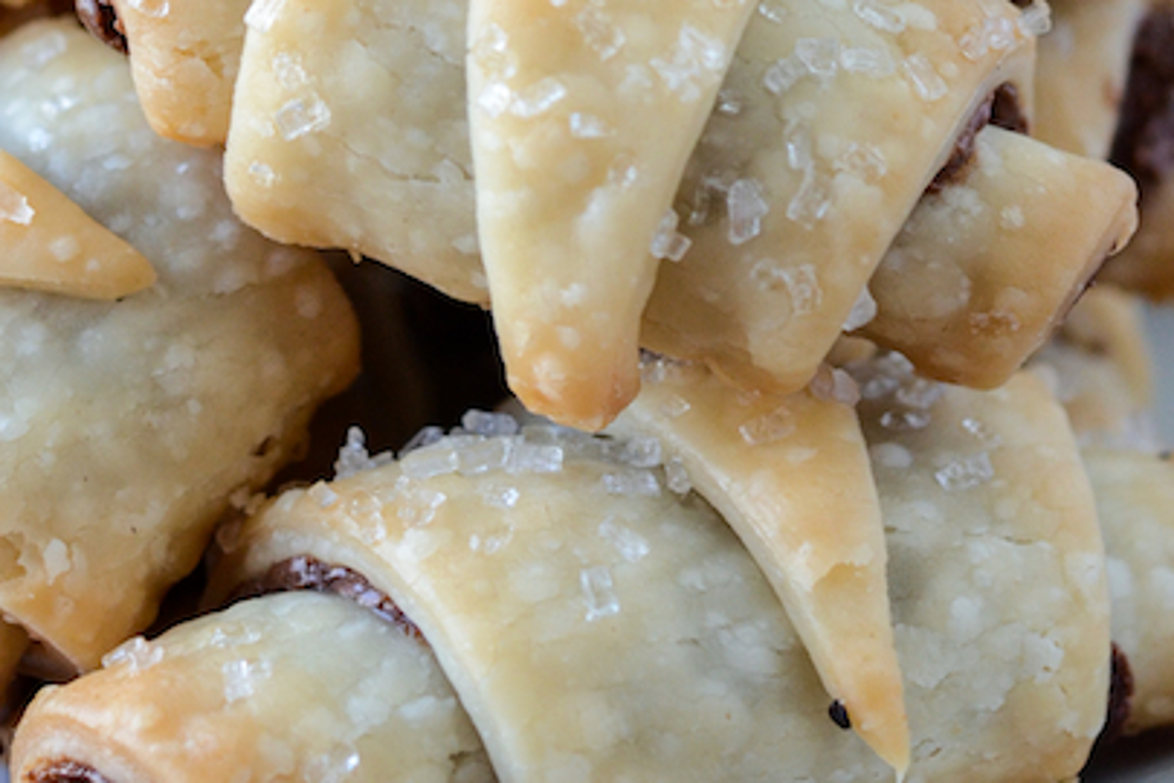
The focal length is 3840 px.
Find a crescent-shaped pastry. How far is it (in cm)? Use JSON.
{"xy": [587, 671], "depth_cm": 22.1}
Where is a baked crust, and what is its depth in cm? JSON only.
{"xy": [601, 91], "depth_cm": 21.5}
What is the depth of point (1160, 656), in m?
0.23
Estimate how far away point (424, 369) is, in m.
0.26
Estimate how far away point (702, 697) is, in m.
0.22
